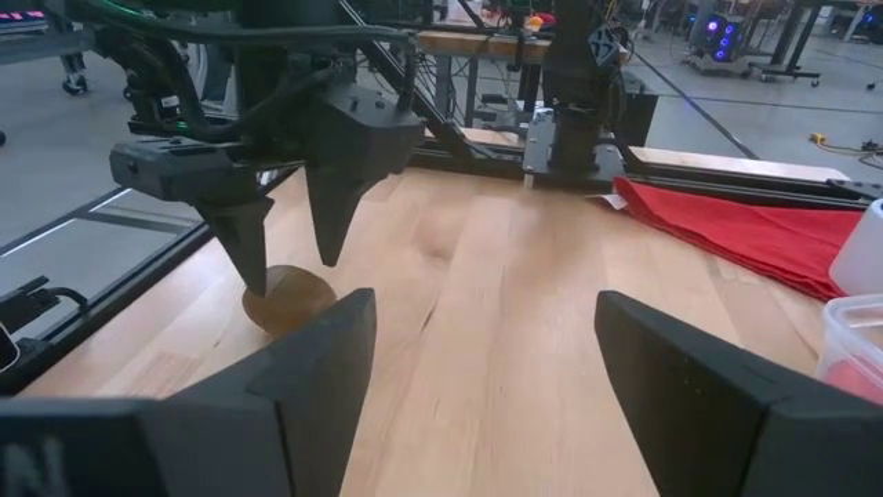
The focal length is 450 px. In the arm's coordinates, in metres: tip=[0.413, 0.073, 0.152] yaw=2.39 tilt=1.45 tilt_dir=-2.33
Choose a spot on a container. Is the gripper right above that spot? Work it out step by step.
Container: at (850, 361)
Where the gripper would land: below the picture
Error right in the picture ≈ 0.229 m
Error up in the picture ≈ 0.104 m
Picture right, in the arm's axes = (cos(yaw), sin(yaw)) = (cos(2.39), sin(2.39)) = (-0.731, 0.683)
Picture up, in the arm's axes = (-sin(yaw), cos(yaw)) = (-0.683, -0.731)
Move = error right × picture right + error up × picture up = 0.229 × (-0.731, 0.683) + 0.104 × (-0.683, -0.731) = (-0.238, 0.080) m
New position = tip + move = (0.413, 0.073) + (-0.238, 0.080) = (0.175, 0.153) m
Length of the move = √((-0.238)² + 0.080²) = 0.251 m
Lined up (within 0.02 m)? 0.251 ≥ 0.02, so no
